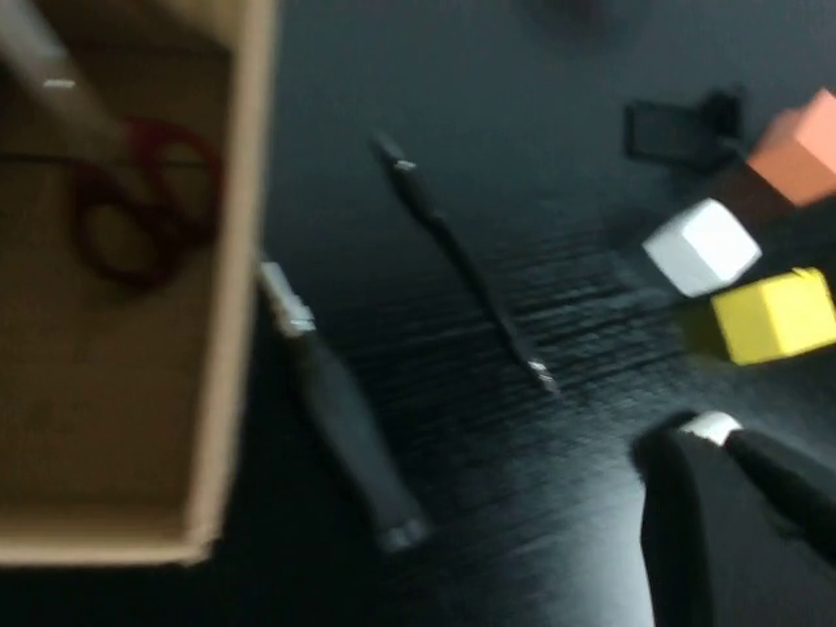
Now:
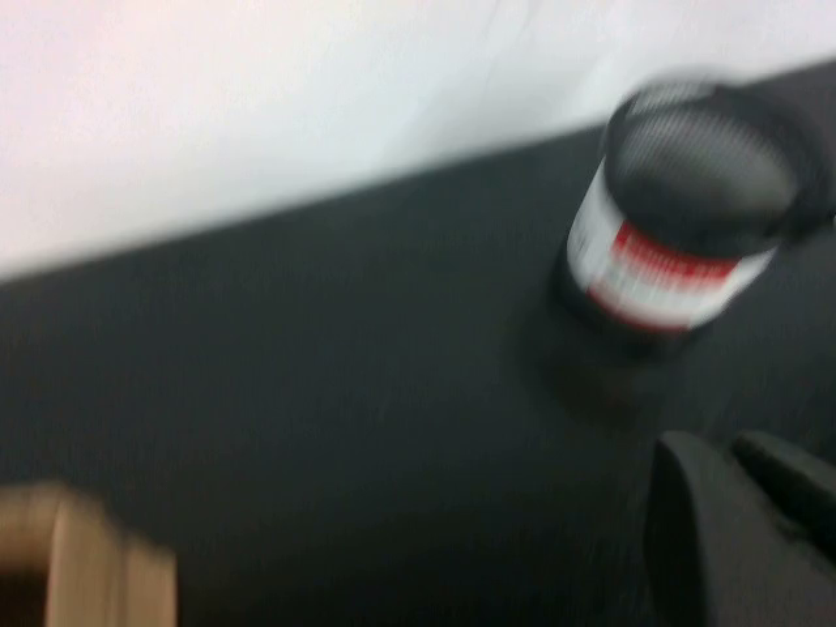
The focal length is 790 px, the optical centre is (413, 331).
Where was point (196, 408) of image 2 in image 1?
out of view
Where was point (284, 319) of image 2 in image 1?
out of view
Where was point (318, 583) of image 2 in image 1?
[351, 69]
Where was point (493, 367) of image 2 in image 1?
out of view
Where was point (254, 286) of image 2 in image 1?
out of view
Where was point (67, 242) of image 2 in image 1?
out of view
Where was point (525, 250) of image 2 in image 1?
out of view
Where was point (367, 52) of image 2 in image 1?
out of view
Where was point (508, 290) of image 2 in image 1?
out of view
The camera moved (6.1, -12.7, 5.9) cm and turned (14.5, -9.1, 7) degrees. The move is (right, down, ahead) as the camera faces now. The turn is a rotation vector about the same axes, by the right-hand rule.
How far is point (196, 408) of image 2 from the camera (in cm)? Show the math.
In image 1: out of view, so can't triangulate
Depth by eye ~ 35.7 cm
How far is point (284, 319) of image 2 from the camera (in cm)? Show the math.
In image 1: out of view, so can't triangulate
Depth by eye ~ 38.1 cm
